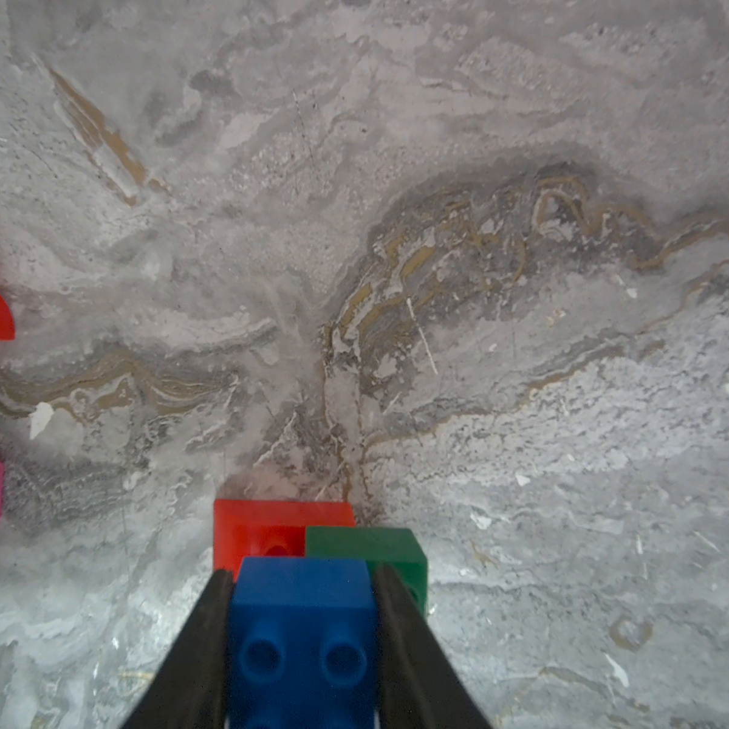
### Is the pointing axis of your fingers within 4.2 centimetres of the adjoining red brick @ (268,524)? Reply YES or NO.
YES

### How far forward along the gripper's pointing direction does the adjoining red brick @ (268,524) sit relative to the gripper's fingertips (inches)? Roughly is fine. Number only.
1

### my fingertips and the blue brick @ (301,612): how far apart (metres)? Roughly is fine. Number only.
0.02

